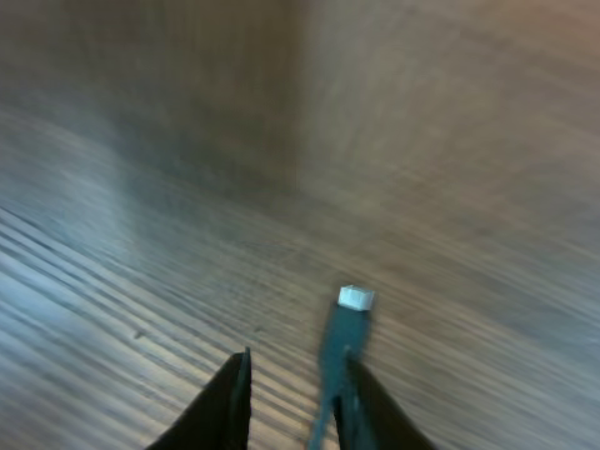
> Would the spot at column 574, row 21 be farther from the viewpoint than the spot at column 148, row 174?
no
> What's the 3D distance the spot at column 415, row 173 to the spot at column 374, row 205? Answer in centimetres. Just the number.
1.6
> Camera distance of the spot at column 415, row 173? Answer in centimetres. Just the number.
12.2
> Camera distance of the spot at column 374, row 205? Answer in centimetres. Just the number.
12.6
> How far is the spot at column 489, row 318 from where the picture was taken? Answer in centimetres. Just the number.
12.5
